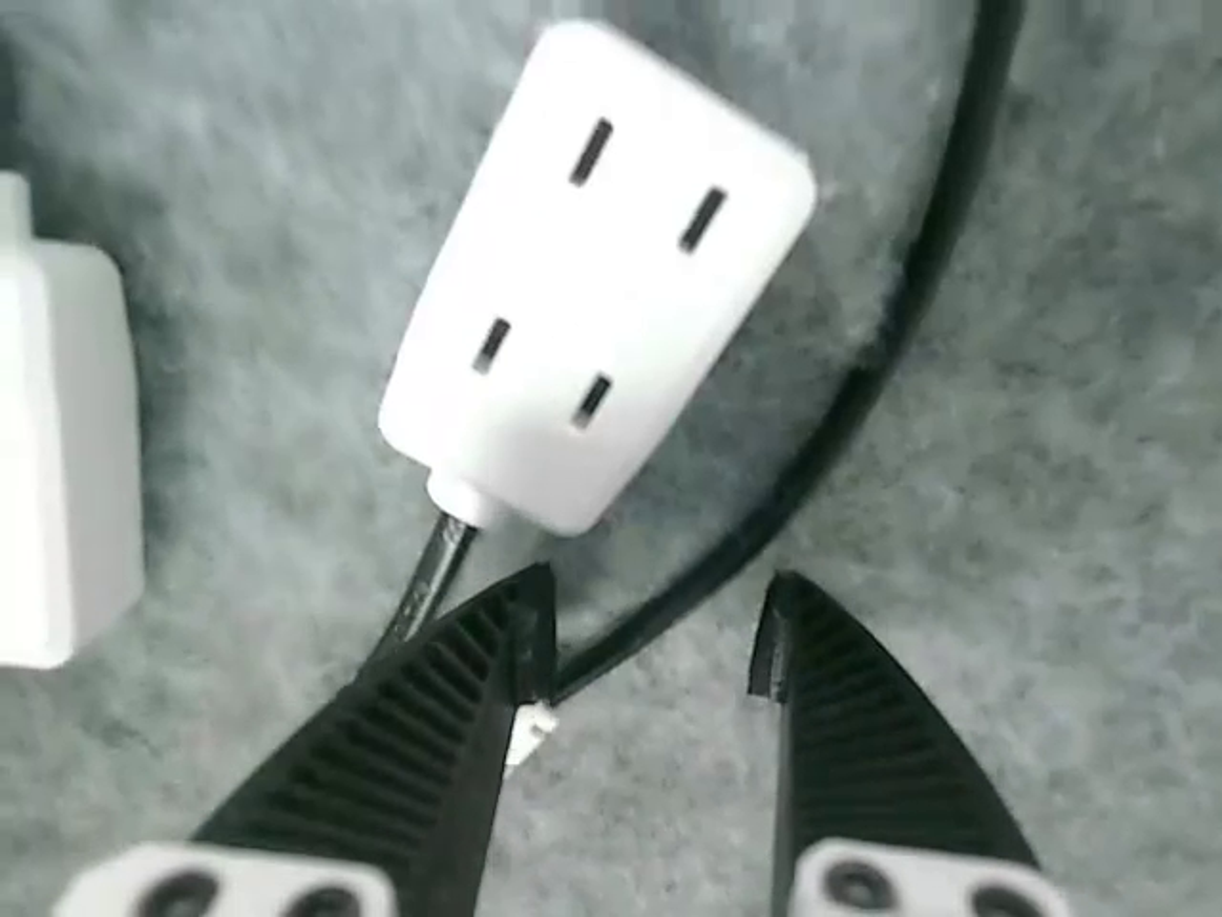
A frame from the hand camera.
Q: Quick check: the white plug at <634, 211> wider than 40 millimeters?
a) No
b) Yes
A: a) No
